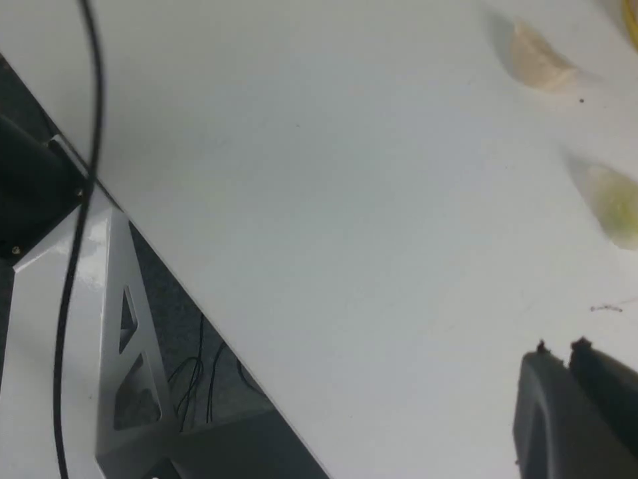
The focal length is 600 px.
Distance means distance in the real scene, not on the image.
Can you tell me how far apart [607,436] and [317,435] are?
30.2 cm

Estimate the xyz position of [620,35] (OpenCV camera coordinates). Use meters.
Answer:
(0.199, -0.135, 0.402)

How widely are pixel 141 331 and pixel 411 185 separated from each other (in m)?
0.31

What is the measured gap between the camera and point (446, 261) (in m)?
0.38

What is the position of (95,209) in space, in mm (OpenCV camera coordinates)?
(-191, -26, 518)

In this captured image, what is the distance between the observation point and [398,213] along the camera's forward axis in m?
0.41

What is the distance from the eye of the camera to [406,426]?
352mm

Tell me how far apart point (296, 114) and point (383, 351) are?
20.0 centimetres

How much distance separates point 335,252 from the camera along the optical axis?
411 millimetres

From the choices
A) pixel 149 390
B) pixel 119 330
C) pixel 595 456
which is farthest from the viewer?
pixel 149 390

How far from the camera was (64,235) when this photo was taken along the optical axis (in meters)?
0.52

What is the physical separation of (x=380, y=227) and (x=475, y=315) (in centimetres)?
8.7

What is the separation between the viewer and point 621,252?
0.35m

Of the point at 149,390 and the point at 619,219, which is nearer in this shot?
the point at 619,219

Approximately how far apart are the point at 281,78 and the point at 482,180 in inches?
7.42

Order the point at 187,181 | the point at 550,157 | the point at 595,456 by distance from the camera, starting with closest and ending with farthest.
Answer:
1. the point at 595,456
2. the point at 550,157
3. the point at 187,181

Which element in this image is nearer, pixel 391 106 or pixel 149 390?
pixel 391 106

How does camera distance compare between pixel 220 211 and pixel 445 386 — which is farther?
pixel 220 211

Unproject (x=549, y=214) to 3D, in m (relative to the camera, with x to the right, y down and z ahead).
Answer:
(0.142, -0.015, 0.371)

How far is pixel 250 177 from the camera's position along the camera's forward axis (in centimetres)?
45.9

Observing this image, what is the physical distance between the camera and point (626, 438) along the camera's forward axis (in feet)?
0.28

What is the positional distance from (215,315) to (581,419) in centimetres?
35.6

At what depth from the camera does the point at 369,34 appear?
47.4cm
